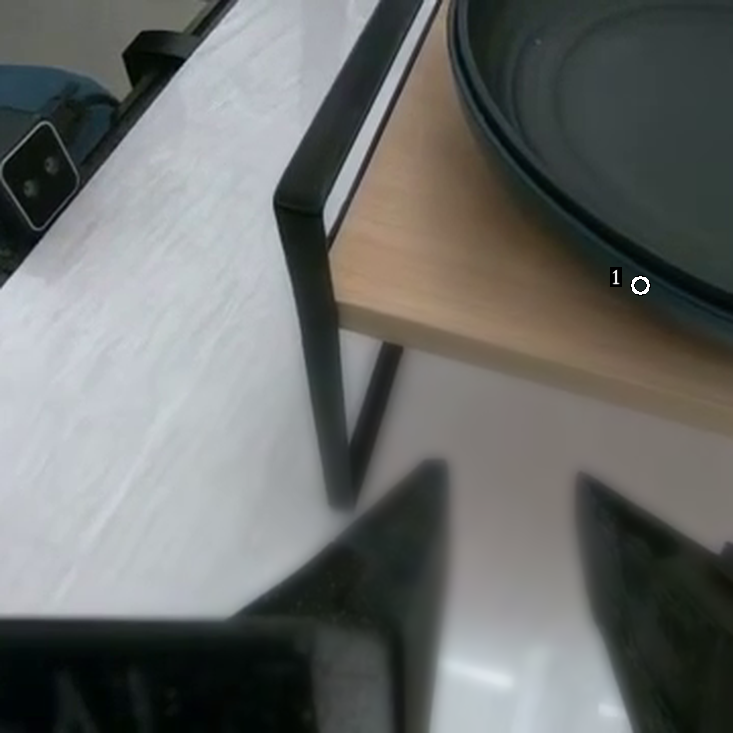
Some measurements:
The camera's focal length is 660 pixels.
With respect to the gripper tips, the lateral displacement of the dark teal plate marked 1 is 3.4 centimeters right.
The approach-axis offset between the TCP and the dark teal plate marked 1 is 4.7 centimeters.
